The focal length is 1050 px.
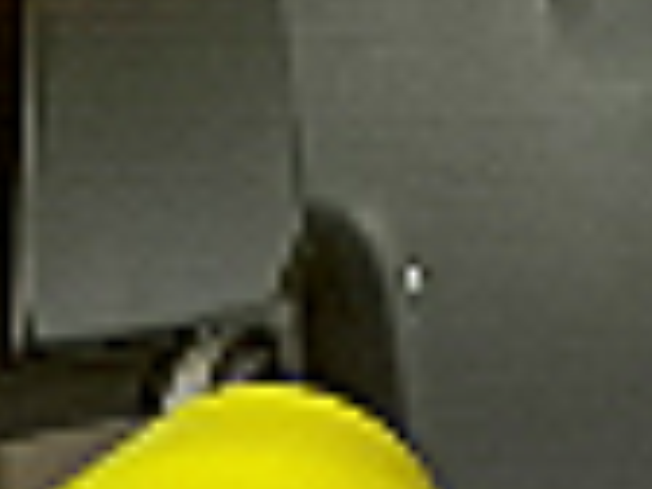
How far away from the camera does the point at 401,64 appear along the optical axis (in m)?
0.475

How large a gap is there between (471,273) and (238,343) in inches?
4.04

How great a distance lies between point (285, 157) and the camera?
527 mm

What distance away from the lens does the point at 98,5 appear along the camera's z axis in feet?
2.020

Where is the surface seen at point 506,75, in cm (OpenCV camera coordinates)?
(7.8, -7.3, 45.4)

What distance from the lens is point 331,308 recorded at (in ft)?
1.475

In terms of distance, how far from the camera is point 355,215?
0.470 meters

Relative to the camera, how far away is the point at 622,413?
40.8 centimetres

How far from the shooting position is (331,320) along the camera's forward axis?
0.447 metres

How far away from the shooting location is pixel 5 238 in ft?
1.908

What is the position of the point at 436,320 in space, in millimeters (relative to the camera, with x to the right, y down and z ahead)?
(47, 32, 445)

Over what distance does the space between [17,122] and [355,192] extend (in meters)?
0.238

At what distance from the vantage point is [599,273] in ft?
1.388

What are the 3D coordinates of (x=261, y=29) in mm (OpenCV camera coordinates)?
(-34, -114, 554)

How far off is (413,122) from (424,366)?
0.358 ft
